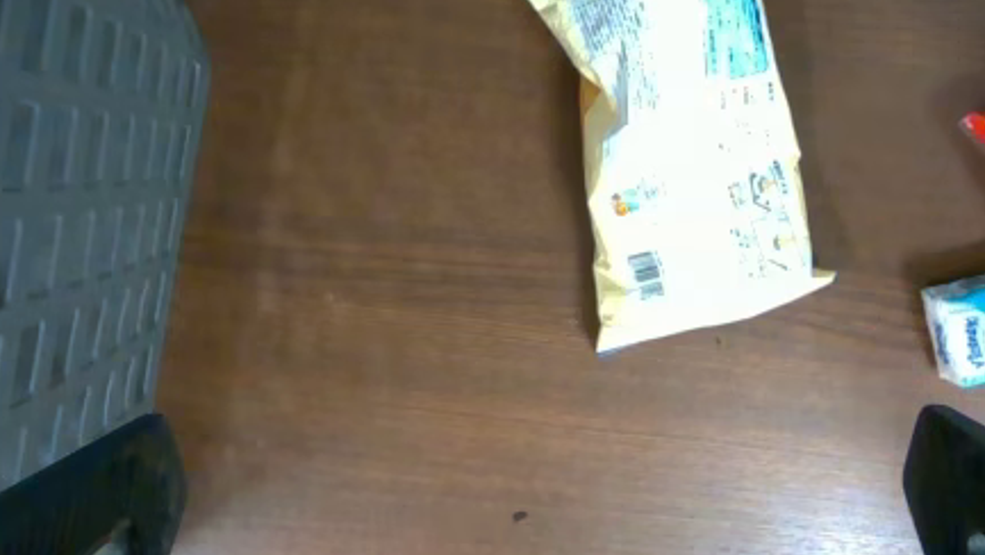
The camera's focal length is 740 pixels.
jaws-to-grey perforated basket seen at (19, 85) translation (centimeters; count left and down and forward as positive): (16, 0, 14)
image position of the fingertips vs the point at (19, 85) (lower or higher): lower
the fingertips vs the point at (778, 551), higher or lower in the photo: higher
